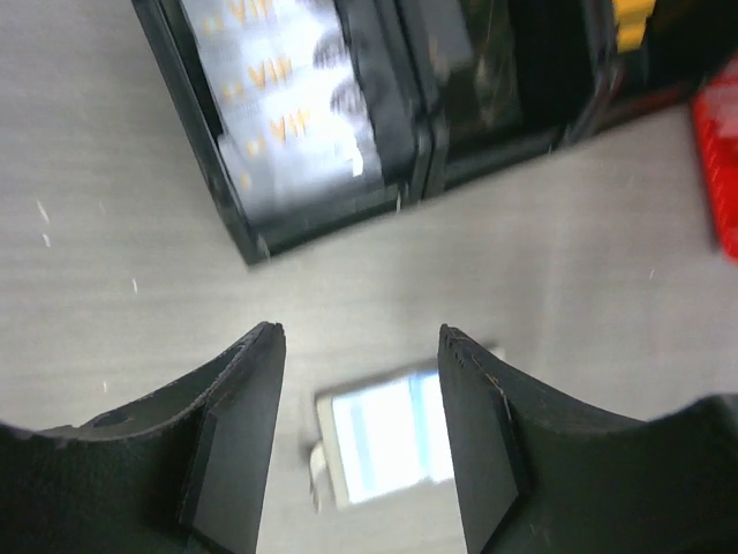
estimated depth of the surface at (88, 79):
26 centimetres
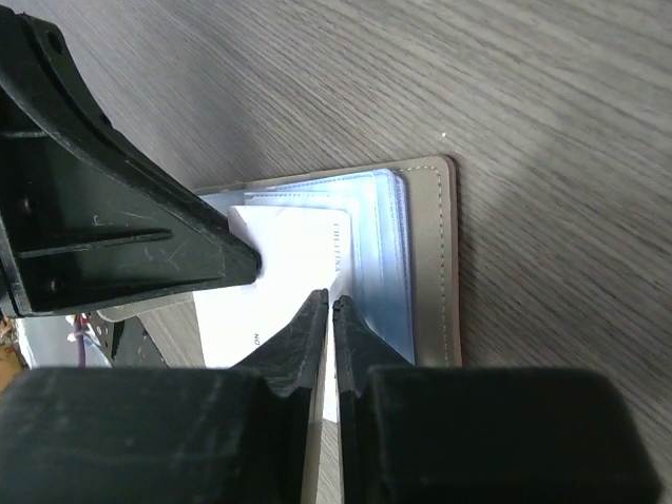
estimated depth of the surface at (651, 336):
9 centimetres
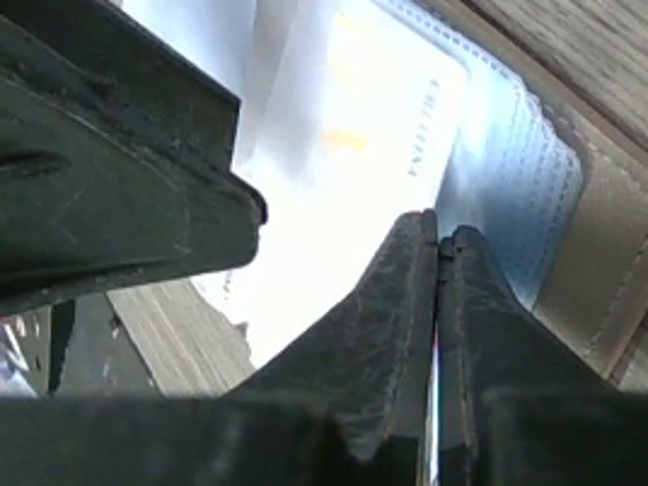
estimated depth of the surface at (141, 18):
22 centimetres
